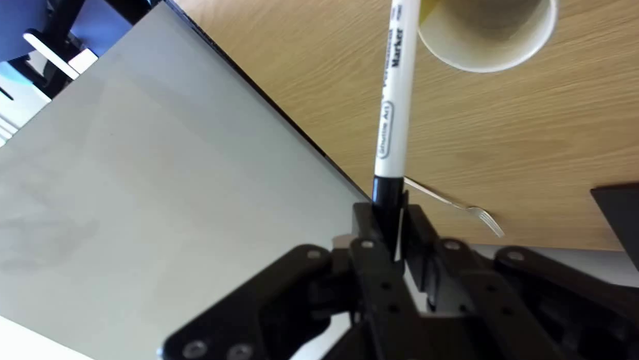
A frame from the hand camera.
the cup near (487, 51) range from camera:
329 mm
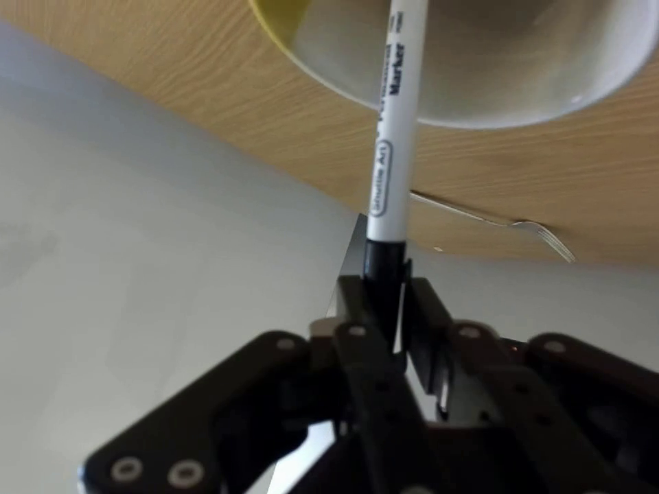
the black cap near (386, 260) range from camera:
155 mm
